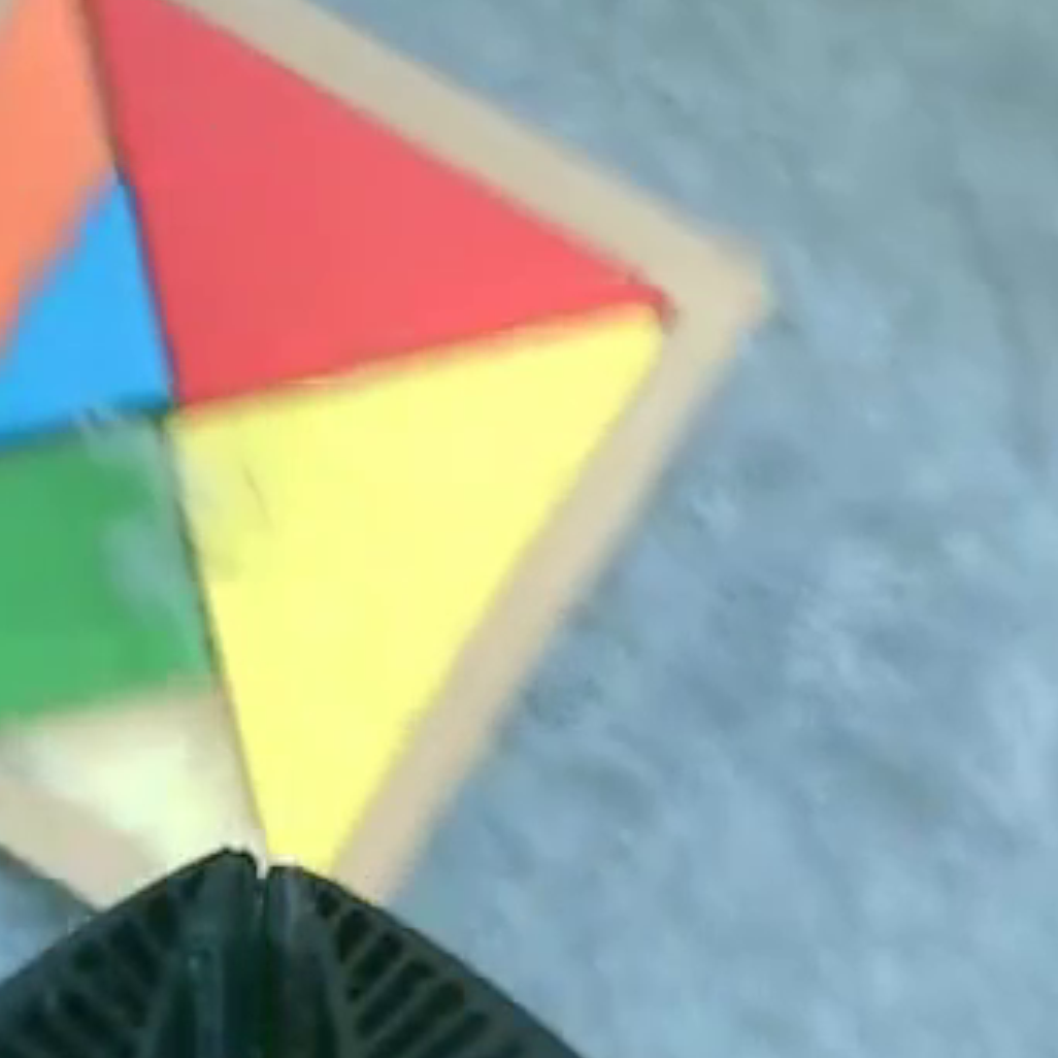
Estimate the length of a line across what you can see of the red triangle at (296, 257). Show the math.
True size ≈ 4.3 cm
Endpoints: (212, 398), (376, 124)
Apparent size = √((376 - 212)² + (398 - 124)²) = 319 px
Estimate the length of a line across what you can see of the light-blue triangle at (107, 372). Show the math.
True size ≈ 2.2 cm
Endpoints: (21, 314), (157, 406)
Apparent size = √((157 - 21)² + (406 - 314)²) = 164 px
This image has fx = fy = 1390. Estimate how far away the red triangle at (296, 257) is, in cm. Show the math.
Distance = focal length · true size / apparent size = 1390 · 4.3 / 319 = 18.7 cm
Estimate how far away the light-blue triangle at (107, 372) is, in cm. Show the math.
Distance = focal length · true size / apparent size = 1390 · 2.2 / 164 = 18.6 cm
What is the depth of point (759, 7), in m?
0.198
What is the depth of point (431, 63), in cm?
19.9
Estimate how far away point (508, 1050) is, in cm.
10.0
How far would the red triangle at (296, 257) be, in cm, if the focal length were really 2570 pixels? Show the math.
Distance = focal length · true size / apparent size = 2570 · 4.3 / 319 = 34.6 cm
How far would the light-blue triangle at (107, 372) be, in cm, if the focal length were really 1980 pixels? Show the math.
Distance = focal length · true size / apparent size = 1980 · 2.2 / 164 = 26.6 cm
